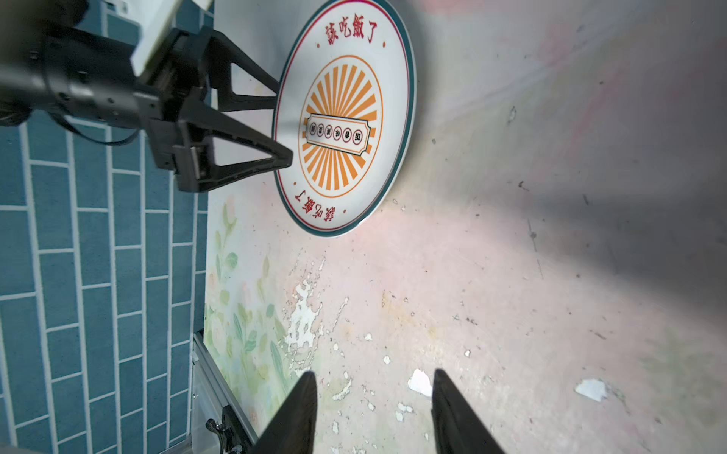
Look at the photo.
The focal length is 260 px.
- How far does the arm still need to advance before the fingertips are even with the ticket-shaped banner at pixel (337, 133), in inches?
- It's 6.9 inches.
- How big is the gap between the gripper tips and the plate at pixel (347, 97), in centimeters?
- approx 19.9 centimeters
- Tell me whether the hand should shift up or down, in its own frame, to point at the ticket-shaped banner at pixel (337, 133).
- You'd move up.
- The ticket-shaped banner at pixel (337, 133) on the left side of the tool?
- yes
